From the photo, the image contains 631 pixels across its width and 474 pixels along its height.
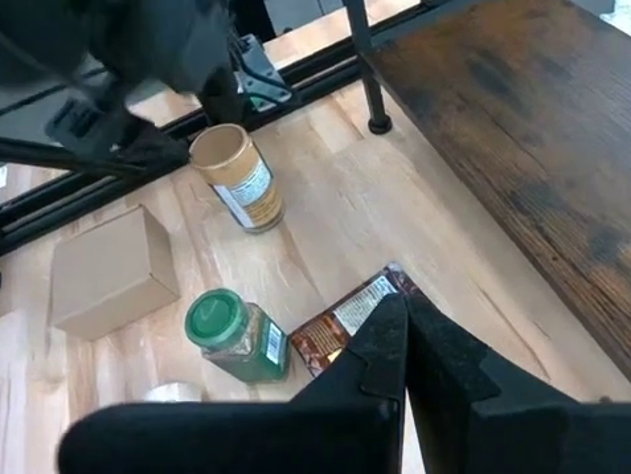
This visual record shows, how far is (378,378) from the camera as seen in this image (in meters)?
0.06

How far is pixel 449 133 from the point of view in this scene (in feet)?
1.13

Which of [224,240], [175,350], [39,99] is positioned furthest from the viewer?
[39,99]

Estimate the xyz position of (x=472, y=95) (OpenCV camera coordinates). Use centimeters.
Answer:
(13.8, -12.3, 36.0)

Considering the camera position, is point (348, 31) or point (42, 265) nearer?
point (42, 265)

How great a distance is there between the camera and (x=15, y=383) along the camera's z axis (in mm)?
476

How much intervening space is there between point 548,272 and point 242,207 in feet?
0.98

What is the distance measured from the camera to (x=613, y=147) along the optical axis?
0.952 ft

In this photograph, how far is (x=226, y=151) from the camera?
1.427 ft

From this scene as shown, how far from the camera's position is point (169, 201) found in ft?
1.85

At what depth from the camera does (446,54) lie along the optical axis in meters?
0.40

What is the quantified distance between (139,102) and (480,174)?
591 millimetres

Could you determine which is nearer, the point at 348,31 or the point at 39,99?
the point at 348,31

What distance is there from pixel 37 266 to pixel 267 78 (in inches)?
14.85

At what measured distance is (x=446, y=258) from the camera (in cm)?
40.7

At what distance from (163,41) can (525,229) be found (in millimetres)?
268

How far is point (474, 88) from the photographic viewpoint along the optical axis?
0.36m

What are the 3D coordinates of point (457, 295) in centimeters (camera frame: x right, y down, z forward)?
(13.1, 5.4, 38.3)

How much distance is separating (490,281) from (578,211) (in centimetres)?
12.4

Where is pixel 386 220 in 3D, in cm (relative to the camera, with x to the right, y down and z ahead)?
(7.7, -1.8, 45.2)

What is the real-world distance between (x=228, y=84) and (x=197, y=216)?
16.6 cm

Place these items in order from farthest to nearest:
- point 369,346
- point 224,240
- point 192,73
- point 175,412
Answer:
point 224,240, point 192,73, point 369,346, point 175,412

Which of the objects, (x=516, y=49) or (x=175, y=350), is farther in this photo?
(x=175, y=350)
